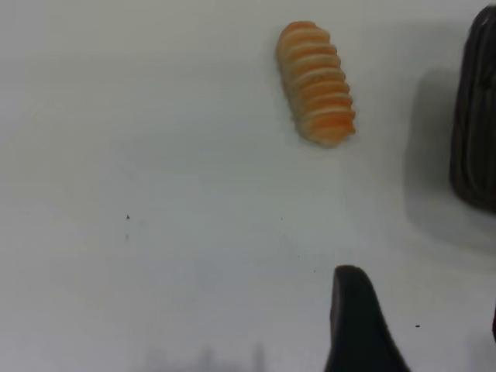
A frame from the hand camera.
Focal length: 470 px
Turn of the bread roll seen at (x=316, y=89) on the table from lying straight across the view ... 78°
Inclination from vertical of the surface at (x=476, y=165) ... 46°
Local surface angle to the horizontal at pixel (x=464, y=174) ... 80°
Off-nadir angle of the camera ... 21°
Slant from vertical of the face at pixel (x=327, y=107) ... 87°
